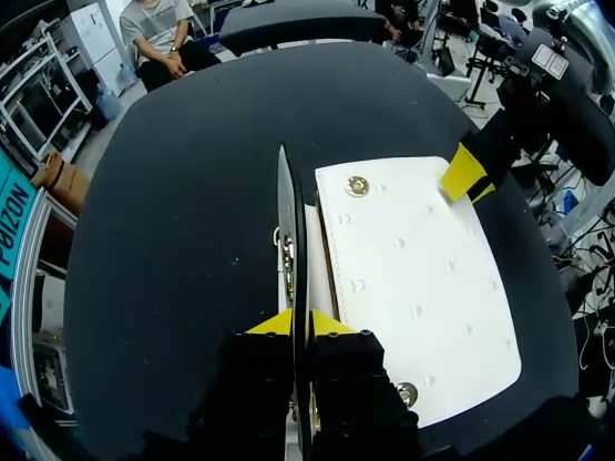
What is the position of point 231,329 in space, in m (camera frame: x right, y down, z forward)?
(-0.067, 0.087, 0.185)

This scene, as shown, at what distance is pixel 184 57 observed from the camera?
0.979m

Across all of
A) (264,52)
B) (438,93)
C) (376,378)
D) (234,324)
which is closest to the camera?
(376,378)

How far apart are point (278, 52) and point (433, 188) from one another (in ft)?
1.670

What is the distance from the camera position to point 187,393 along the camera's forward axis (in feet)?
0.514

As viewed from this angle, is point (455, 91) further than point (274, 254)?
Yes

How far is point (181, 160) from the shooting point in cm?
29.1

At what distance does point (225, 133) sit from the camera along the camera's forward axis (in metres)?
0.306

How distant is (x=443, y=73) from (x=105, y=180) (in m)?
1.911

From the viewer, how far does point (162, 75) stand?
934 mm

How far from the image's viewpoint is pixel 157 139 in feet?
1.074

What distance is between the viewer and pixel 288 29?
66.3 cm

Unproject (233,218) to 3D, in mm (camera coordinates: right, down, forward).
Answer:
(-77, -12, 237)

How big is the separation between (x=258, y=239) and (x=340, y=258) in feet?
0.328

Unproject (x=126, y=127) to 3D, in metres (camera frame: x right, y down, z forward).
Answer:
(-0.408, -0.232, 0.377)

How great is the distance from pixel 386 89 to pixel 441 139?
0.141 metres

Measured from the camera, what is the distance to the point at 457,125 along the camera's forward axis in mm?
286

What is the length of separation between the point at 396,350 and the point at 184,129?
411mm

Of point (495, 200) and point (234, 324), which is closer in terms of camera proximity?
point (234, 324)

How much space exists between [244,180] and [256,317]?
153 mm

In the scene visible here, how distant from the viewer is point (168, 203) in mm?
256

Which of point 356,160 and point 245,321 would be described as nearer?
point 245,321

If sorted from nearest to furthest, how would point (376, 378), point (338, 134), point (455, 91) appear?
point (376, 378) < point (338, 134) < point (455, 91)
